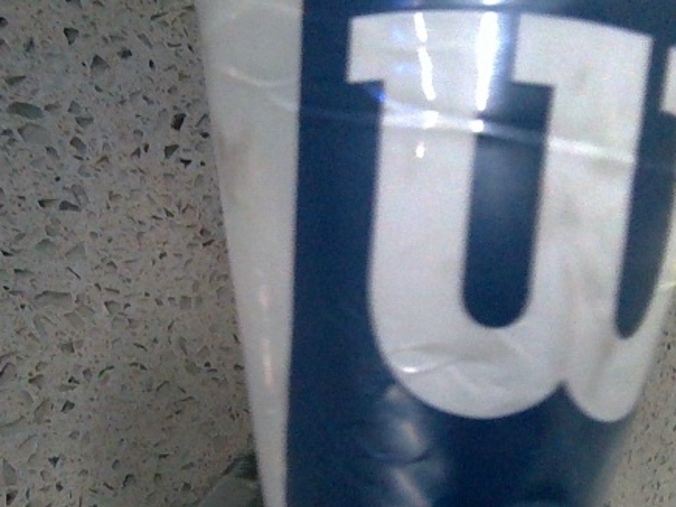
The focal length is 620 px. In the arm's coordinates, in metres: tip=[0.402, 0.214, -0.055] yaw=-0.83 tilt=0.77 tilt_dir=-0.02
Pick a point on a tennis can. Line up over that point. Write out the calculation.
Tennis can: pixel (485, 316)
Spot straight below the gripper: (269, 413)
Gap right in the image ~ -0.019 m, after correcting for the viewing angle (in raw pixels, the point is right of the landing spot)
Gap up in the image ~ 0.021 m
Image right, in the arm's axes = (cos(yaw), sin(yaw)) = (cos(-0.83), sin(-0.83)) = (0.675, -0.738)
Image up, in the arm's axes = (-sin(yaw), cos(yaw)) = (0.738, 0.675)
Move = gap right * image right + gap up * image up = -0.019 * (0.675, -0.738) + 0.021 * (0.738, 0.675) = (0.003, 0.028) m
New position = tip + move = (0.402, 0.214) + (0.003, 0.028) = (0.405, 0.242) m
Distance to move = sqrt(0.003**2 + 0.028**2) = 0.028 m
Already lined up (within 0.02 m)? 0.028 >= 0.02, so no
